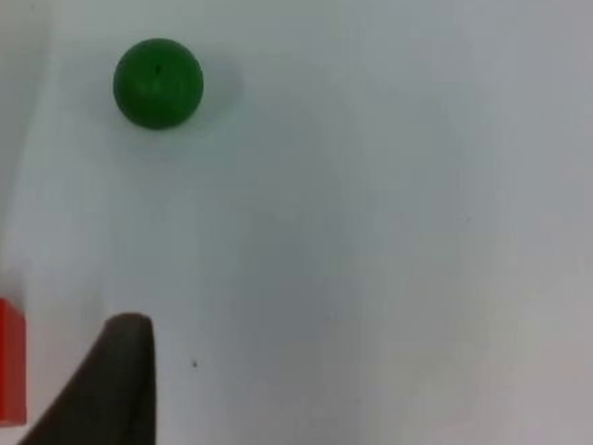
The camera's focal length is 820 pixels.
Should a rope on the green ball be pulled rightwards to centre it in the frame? Yes.
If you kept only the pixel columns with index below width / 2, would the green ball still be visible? Yes.
